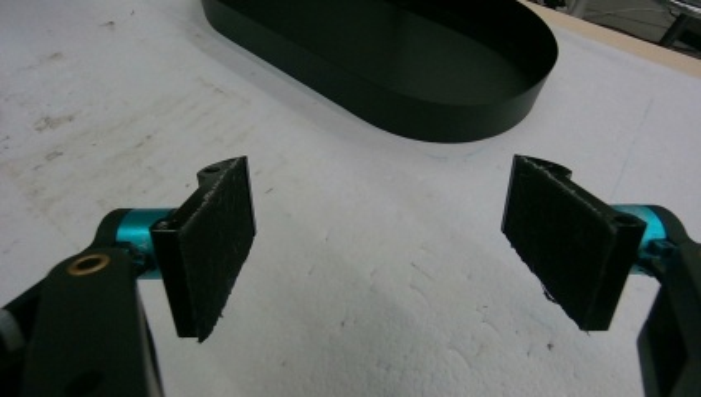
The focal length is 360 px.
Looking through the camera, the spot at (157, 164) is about 19.8 centimeters away.
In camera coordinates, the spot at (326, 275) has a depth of 16.2 centimeters.
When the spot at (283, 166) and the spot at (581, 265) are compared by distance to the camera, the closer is the spot at (581, 265).
